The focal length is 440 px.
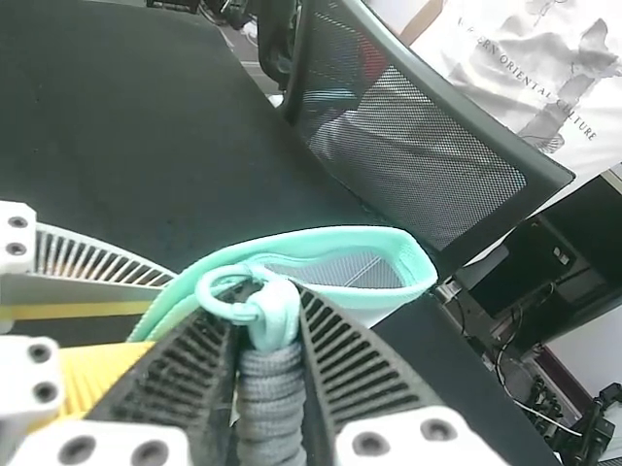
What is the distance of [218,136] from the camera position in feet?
1.62

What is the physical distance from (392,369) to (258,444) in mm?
38

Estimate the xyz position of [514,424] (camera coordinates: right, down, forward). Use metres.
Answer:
(0.194, 0.188, 0.431)

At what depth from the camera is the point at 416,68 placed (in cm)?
45.4

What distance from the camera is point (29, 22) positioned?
1.538 feet

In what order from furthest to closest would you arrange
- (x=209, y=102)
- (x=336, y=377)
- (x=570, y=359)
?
(x=570, y=359) → (x=209, y=102) → (x=336, y=377)

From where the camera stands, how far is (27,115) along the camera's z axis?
0.40m

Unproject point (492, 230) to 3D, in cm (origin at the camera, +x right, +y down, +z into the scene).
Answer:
(21.4, -0.3, 53.5)

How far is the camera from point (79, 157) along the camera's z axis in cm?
39.3

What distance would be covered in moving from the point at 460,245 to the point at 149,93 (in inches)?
16.51

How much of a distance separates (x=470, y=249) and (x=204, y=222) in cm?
34.5

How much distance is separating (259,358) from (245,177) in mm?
387

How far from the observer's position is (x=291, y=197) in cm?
48.6

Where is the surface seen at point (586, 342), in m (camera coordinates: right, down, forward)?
(0.884, 0.357, 1.441)

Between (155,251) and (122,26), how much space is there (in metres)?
0.33

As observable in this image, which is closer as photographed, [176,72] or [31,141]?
[31,141]

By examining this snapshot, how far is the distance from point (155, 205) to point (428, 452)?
37.2cm

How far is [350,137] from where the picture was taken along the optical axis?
0.60 meters

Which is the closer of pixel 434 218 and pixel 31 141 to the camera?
pixel 31 141

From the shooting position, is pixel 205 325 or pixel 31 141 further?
pixel 31 141

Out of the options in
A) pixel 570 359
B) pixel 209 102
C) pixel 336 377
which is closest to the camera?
pixel 336 377

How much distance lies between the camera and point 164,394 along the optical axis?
0.08 metres

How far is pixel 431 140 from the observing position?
1.714ft
